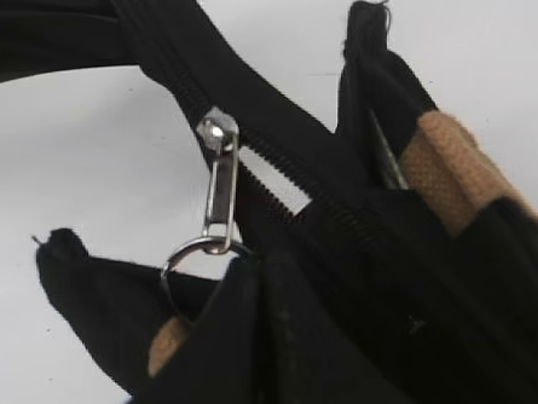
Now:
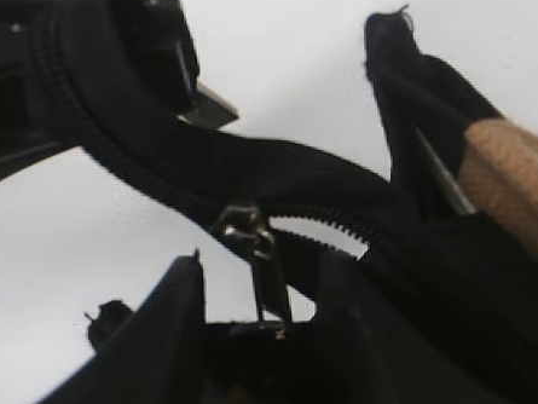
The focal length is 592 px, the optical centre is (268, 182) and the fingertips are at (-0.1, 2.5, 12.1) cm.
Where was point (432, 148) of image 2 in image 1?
[381, 130]
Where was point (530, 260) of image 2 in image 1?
[447, 235]
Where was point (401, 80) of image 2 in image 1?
[373, 64]
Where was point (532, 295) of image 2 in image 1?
[448, 261]
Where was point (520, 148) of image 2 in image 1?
[460, 139]
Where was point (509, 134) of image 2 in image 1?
[453, 126]
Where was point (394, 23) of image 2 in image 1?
[375, 13]
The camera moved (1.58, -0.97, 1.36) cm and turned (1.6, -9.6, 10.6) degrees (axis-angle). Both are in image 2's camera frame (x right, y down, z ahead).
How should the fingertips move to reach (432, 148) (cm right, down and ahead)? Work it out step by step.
In image 1: (381, 130)
Lens distortion: small
With the camera's turn undone = (381, 130) rotated by (-1.6, 9.6, -10.6) degrees = (476, 114)
Parallax in x = 476 - 432 = 44 px
Pixels from centre = 476 - 268 = 208 px
Depth = (focal length * move right - pixels from centre * move ahead) / parallax = (592 * 1.58 - 208 * 1.36) / 44 = (935.36 - 282.88) / 44 = 652.48 / 44 = 14.8 cm
Right of the camera = (x - centre x) * depth / focal length = (432 - 268) * 14.8 / 592 = 4.1 cm
Down from the camera = (y - centre y) * depth / focal length = (148 - 182) * 14.8 / 592 = -0.9 cm
From the fingertips = (right, down, depth) - fingertips = (4.1, -0.9, 14.8) - (-0.1, 2.5, 12.1) = (4.2, -3.4, 2.7) cm
Would closing now pinch that exact spot? no
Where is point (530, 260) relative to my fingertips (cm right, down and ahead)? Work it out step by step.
In image 1: (447, 235)
Lens distortion: small
With the camera's turn undone = (447, 235) rotated by (-1.6, 9.6, -10.6) degrees = (571, 210)
Parallax in y = 210 - 260 = -50 px
Pixels from centre = 210 - 182 = 28 px
Depth = (focal length * move down - pixels from centre * move ahead) / parallax = (592 * (-0.97) - 28 * 1.36) / (-50) = (-574.24 - 38.08) / (-50) = -612.32 / (-50) = 12.2 cm
Right of the camera = (x - centre x) * depth / focal length = (530 - 268) * 12.2 / 592 = 5.4 cm
Down from the camera = (y - centre y) * depth / focal length = (260 - 182) * 12.2 / 592 = 1.6 cm
From the fingertips = (right, down, depth) - fingertips = (5.4, 1.6, 12.2) - (-0.1, 2.5, 12.1) = (5.5, -0.9, 0.1) cm
Would closing now pinch that exact spot? no
